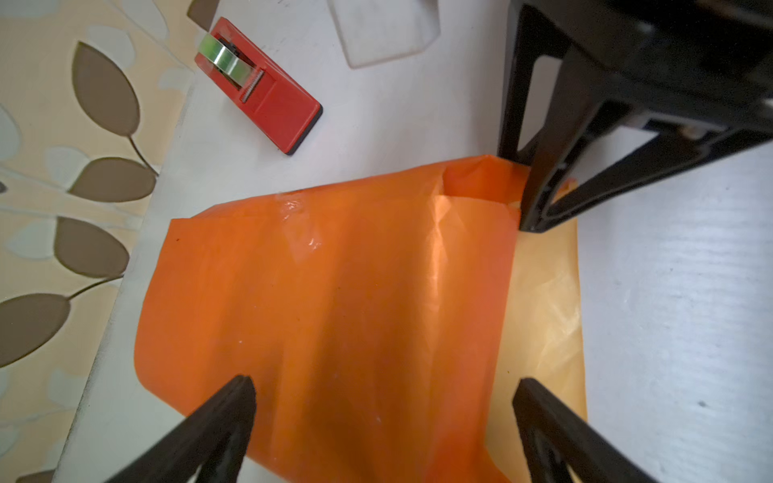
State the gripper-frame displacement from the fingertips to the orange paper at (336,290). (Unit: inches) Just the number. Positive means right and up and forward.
[-0.8, 0.5, 1.7]

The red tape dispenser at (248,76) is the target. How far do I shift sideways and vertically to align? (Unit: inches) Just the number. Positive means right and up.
[-5.1, 4.2]

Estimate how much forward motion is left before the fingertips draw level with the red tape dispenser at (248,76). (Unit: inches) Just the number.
9.4

